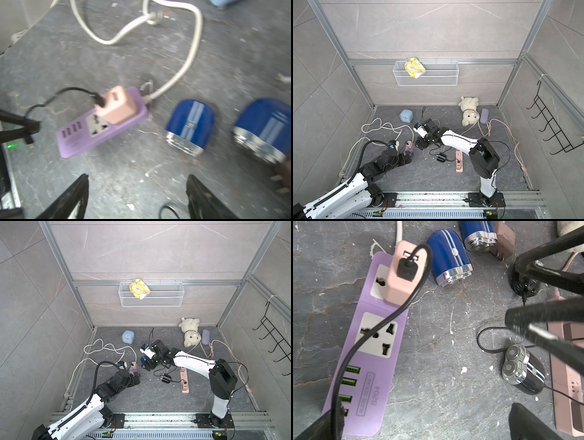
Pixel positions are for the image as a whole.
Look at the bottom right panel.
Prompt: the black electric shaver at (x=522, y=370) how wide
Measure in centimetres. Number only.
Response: 6.6

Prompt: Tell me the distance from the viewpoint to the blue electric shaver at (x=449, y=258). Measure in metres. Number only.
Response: 0.218

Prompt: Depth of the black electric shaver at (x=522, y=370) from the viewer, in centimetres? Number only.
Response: 23.7

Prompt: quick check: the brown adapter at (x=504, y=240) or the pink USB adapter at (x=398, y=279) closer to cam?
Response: pink USB adapter

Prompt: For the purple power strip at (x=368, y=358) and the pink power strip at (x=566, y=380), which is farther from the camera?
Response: pink power strip

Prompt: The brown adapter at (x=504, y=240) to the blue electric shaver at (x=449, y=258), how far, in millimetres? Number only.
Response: 132

